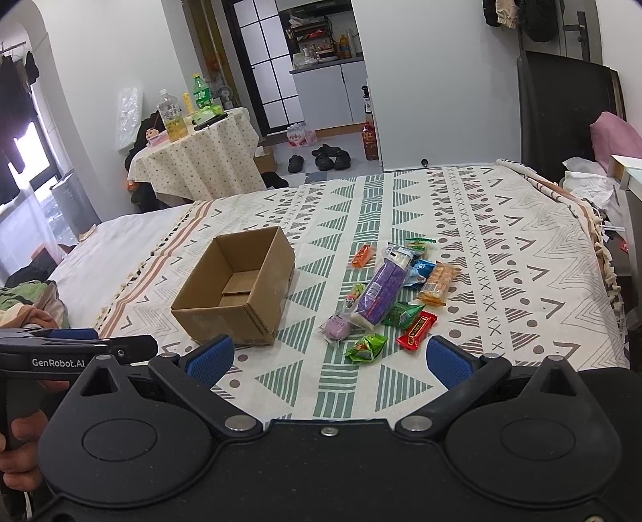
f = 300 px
Considering the location of the green packet at 367,348, what displacement along the camera's left/right, up/down and forward/back would the red bar at 417,329 need to reach it? -> 7.1 cm to the left; 2.2 cm down; 0.9 cm back
If the red bar at 417,329 had to go to where the long purple pack at 381,290 is, what would the move be in the camera's left/right, up/down and forward/back directions? -> 4.6 cm to the left; 5.3 cm up; 3.3 cm forward
